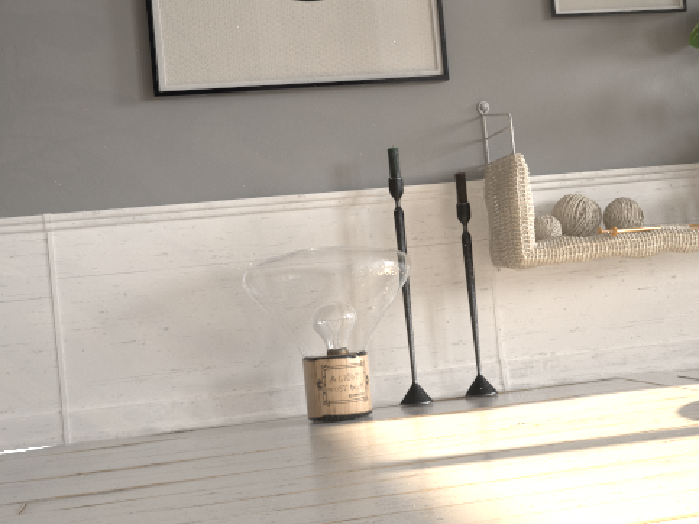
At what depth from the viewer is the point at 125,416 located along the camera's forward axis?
345cm

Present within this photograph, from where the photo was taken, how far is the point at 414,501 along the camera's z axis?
6.39ft

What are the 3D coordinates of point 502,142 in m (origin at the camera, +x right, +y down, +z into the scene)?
(0.44, -0.34, 3.63)

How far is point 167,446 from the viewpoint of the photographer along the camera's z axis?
3056 mm

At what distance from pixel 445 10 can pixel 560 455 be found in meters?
1.73

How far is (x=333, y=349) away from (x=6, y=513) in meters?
1.07

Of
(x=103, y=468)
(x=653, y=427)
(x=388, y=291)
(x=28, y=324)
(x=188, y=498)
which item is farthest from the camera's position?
(x=28, y=324)

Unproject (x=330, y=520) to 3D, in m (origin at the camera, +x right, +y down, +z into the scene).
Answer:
(-0.03, 0.37, 1.87)

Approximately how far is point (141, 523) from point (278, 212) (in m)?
1.60

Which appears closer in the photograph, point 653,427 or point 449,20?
point 653,427

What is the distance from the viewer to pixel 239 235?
3.52m

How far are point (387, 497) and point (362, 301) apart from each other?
116cm

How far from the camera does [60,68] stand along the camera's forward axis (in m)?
3.46

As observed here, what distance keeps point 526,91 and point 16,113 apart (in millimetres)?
1391

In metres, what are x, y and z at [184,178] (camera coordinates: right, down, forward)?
(-0.44, -0.22, 3.50)

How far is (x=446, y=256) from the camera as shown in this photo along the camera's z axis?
142 inches

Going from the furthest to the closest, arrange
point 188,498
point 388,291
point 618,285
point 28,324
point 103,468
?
1. point 618,285
2. point 28,324
3. point 388,291
4. point 103,468
5. point 188,498

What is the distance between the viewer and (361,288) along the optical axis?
312 centimetres

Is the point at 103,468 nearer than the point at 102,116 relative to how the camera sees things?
Yes

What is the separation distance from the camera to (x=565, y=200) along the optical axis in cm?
354

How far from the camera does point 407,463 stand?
2360 mm

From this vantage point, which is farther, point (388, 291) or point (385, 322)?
point (385, 322)

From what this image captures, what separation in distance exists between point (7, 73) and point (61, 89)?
14 cm
